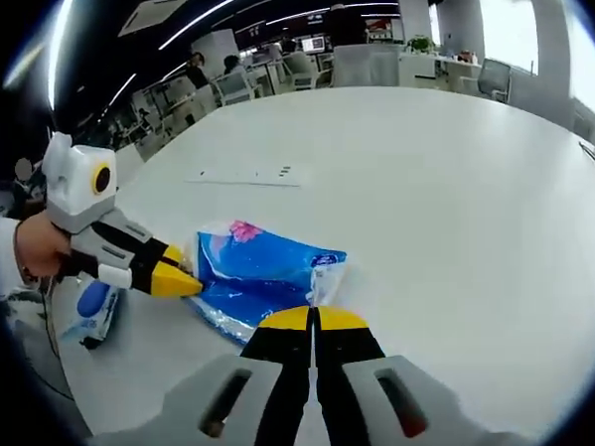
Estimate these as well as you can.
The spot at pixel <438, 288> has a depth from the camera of 145 mm.
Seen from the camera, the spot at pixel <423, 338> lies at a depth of 123 mm.
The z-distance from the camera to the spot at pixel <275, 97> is 755 mm.
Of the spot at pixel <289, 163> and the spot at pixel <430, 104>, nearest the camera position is the spot at pixel <289, 163>.
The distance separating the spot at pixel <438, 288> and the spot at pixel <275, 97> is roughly 866 mm.
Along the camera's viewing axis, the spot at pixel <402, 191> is 232 mm out.
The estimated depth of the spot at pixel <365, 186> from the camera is 254 mm.
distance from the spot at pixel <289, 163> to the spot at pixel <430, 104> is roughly 435 mm
